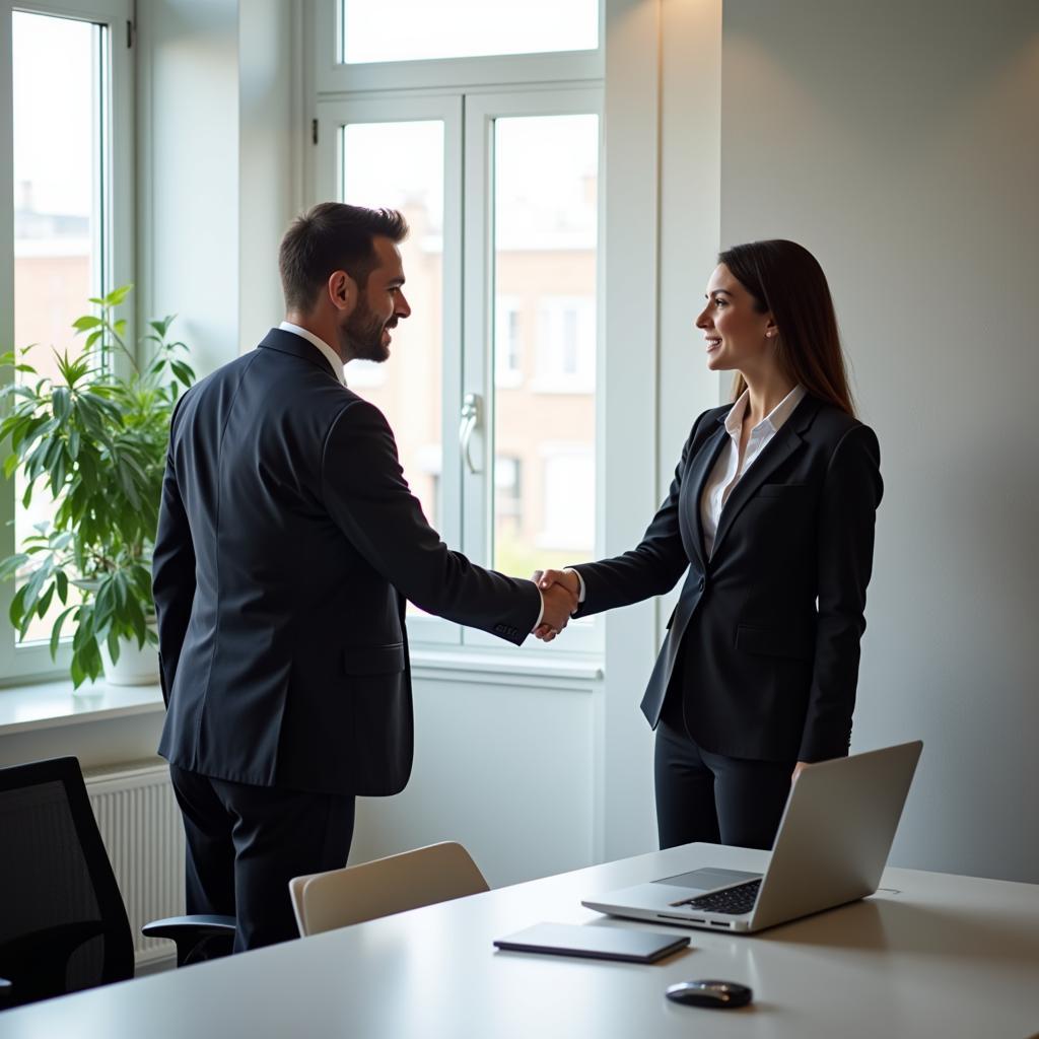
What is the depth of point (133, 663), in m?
4.273
